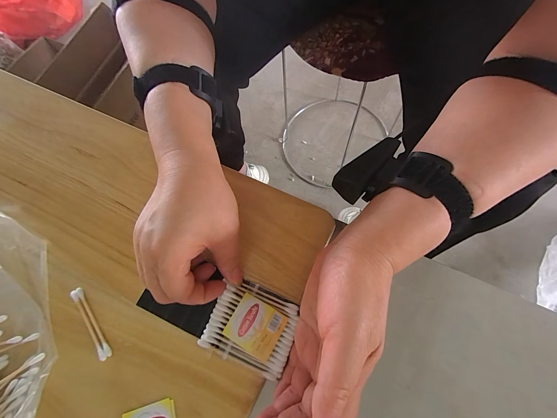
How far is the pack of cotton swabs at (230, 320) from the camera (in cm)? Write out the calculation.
Endpoints: (213, 308), (291, 346)
True size ≈ 7.4 cm
Size in pixels = √((291 - 213)² + (346 - 308)²) = 87 px
Focal length ≈ 260 px
Depth = focal length · true size / size in pixels = 260 · 7.4 / 87 = 22.1 cm
